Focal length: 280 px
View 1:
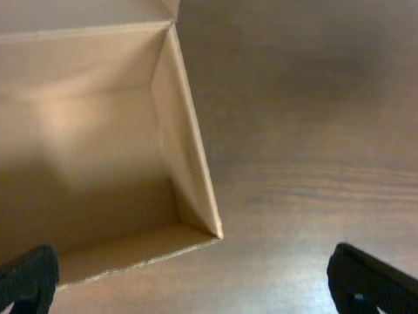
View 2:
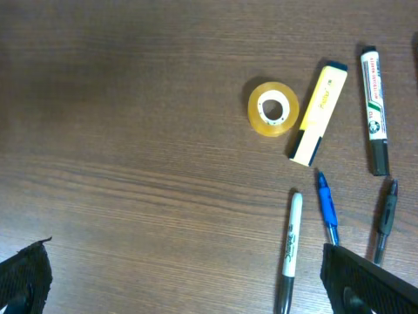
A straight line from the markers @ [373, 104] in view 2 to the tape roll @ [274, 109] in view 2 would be 3.9 inches long.
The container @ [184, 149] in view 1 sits 7.8 inches from the camera.
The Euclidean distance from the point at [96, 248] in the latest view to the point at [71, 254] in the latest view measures 1.3 inches.
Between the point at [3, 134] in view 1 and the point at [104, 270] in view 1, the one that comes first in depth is the point at [104, 270] in view 1.
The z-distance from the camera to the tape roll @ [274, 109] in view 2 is 12.9 inches.
